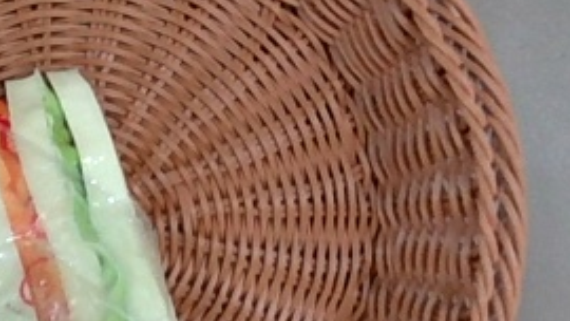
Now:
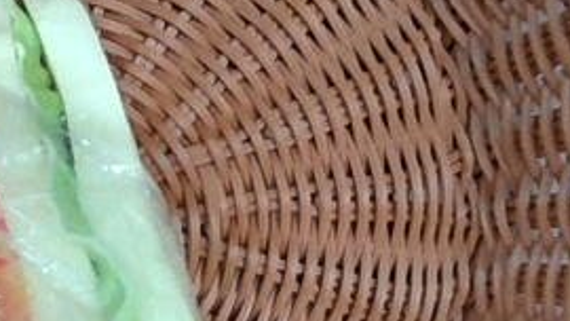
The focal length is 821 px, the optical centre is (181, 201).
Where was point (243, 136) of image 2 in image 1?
[204, 163]
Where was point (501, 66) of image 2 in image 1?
[381, 106]
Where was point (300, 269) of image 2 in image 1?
[248, 252]
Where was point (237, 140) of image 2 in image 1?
[199, 166]
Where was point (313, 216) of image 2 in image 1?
[255, 215]
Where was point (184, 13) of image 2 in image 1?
[160, 81]
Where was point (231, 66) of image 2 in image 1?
[193, 116]
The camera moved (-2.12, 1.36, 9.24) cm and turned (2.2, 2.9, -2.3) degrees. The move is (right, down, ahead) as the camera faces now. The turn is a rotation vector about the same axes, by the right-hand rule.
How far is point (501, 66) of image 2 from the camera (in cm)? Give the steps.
In image 1: (381, 106)
Lens distortion: small
With the camera's turn undone = (381, 106) rotated by (-2.2, -2.9, 2.3) degrees = (340, 146)
Shift in x = 340 - 501 = -161 px
Pixels from centre = 340 - 181 = 159 px
Depth = (focal length * move right - pixels from centre * move ahead) / shift = (821 * (-2.12) - 159 * 9.24) / (-161) = (-1740.52 - 1469.16) / (-161) = -3209.68 / (-161) = 19.9 cm
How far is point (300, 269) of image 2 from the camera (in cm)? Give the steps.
In image 1: (248, 252)
Lens distortion: small
With the camera's turn undone = (248, 252) rotated by (-2.2, -2.9, 2.3) degrees = (204, 285)
Shift in x = 204 - 300 = -96 px
Pixels from centre = 204 - 181 = 23 px
Depth = (focal length * move right - pixels from centre * move ahead) / shift = (821 * (-2.12) - 23 * 9.24) / (-96) = (-1740.52 - 212.52) / (-96) = -1953.04 / (-96) = 20.3 cm
